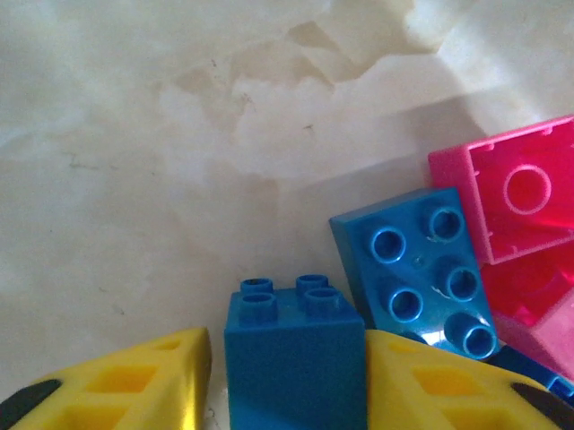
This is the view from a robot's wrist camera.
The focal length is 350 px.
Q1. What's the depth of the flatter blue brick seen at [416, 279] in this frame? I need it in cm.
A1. Approximately 9.1 centimeters.

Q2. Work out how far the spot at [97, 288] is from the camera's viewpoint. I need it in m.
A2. 0.104 meters.

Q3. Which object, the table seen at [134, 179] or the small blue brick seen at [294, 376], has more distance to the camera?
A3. It would be the table.

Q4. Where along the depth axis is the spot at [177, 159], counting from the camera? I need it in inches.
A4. Its depth is about 4.1 inches.

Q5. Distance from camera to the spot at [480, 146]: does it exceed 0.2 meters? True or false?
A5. false

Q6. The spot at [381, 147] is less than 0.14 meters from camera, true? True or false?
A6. true

